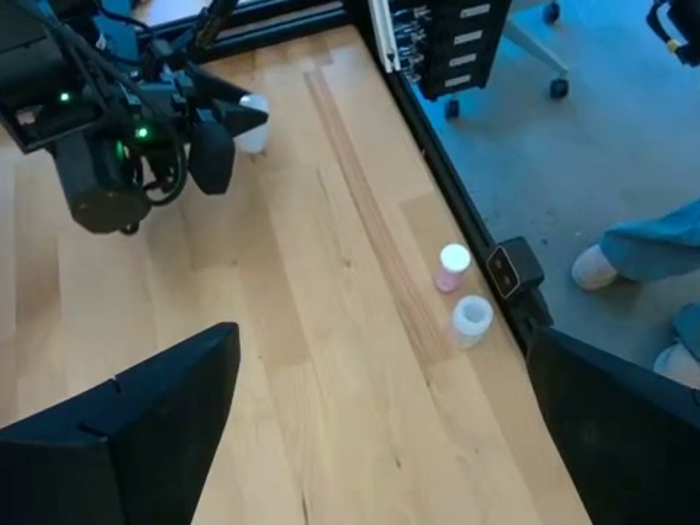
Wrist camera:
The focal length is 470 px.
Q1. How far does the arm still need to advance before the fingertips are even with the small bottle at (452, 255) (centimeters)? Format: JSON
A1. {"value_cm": 30.8}

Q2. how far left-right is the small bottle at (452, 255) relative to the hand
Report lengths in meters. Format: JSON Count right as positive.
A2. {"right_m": 0.088}

